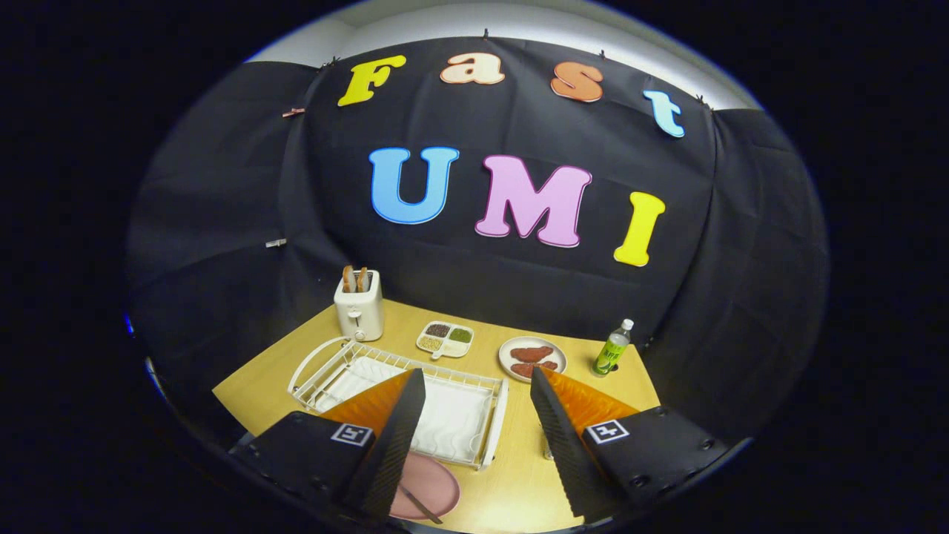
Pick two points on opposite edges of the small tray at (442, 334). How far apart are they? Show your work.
Actual span ≈ 16.4 cm
Edges: (417, 340), (472, 340)
Apparent span = 472 - 417 = 55 px
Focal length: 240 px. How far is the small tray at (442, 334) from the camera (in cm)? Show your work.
Depth = focal length × actual span / apparent span = 240 × 16.4 / 55 = 71.6 cm
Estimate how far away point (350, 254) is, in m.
0.890
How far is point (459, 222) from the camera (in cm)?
79.0
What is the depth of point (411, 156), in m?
0.715
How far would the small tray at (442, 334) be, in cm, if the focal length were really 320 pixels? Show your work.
Depth = focal length × actual span / apparent span = 320 × 16.4 / 55 = 95.4 cm
